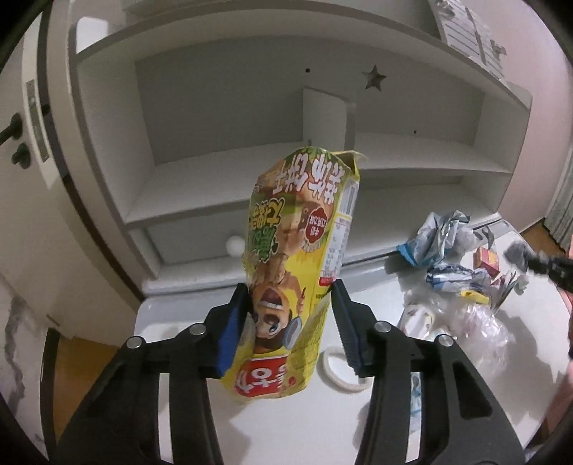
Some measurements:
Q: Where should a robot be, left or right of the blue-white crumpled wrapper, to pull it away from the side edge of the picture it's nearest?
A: left
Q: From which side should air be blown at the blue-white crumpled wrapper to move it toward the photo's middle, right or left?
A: right
